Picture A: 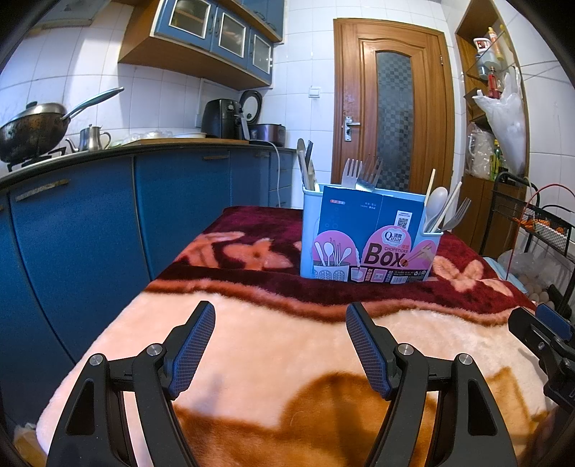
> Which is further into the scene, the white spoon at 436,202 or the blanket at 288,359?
The white spoon.
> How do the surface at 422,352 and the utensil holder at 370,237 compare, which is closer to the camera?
The surface at 422,352.
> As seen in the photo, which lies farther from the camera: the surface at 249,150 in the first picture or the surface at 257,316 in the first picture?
The surface at 249,150 in the first picture.
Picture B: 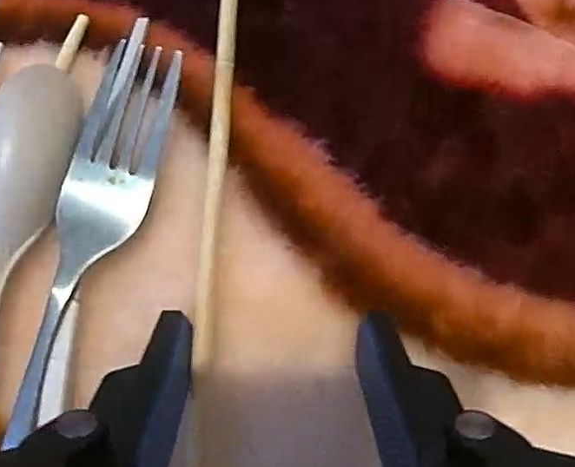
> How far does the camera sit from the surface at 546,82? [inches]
6.0 inches.
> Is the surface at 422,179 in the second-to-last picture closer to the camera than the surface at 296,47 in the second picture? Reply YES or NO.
NO.
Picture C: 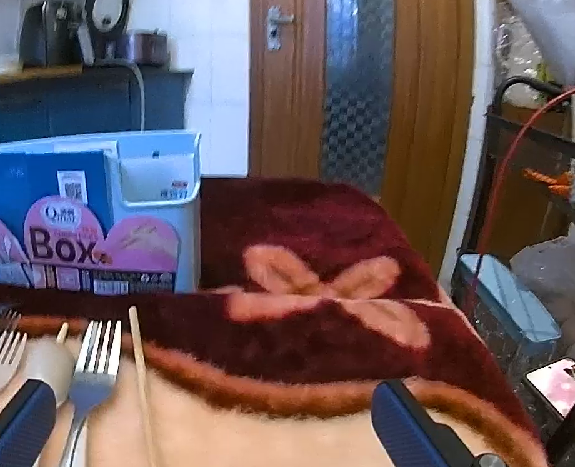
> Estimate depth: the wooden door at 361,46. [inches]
51.9 inches.
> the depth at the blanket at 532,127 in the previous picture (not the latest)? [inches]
5.8 inches.
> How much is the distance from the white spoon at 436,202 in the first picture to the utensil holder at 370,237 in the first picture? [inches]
5.2 inches.
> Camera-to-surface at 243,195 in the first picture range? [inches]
41.7 inches.
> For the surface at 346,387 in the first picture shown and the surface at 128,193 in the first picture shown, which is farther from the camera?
The surface at 128,193 in the first picture shown.
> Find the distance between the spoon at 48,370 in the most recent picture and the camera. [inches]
6.2 inches.
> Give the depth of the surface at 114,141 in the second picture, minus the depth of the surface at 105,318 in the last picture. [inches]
-3.6 inches.
